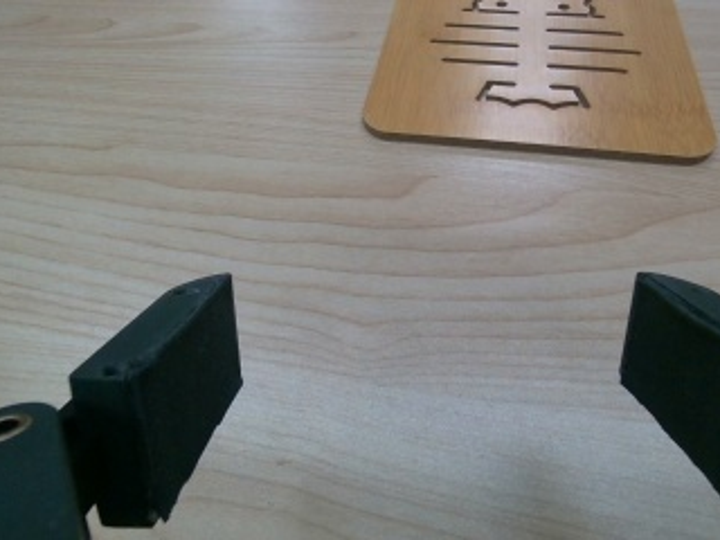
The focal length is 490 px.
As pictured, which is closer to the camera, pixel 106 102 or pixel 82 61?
pixel 106 102

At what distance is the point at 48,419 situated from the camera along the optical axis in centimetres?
6.5

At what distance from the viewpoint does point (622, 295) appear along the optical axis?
150 mm

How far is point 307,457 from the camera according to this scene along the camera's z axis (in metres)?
0.13

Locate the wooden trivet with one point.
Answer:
(538, 70)

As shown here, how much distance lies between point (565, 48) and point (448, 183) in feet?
0.33

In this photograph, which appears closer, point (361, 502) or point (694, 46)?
point (361, 502)

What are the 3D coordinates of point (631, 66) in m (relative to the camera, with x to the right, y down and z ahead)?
(0.121, -0.091, 0.210)

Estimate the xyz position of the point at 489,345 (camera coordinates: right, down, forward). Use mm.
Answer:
(39, 23, 145)

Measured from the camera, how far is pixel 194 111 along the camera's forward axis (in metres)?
0.22

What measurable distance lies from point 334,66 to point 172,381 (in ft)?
0.64

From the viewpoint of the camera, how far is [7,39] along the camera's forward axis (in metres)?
0.27

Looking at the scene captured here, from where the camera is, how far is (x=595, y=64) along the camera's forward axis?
0.21 metres

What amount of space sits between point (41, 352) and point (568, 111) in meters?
0.21

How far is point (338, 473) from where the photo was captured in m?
0.13

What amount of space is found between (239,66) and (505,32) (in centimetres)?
12.9

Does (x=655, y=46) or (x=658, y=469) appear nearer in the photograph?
(x=658, y=469)

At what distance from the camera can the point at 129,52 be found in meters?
0.26
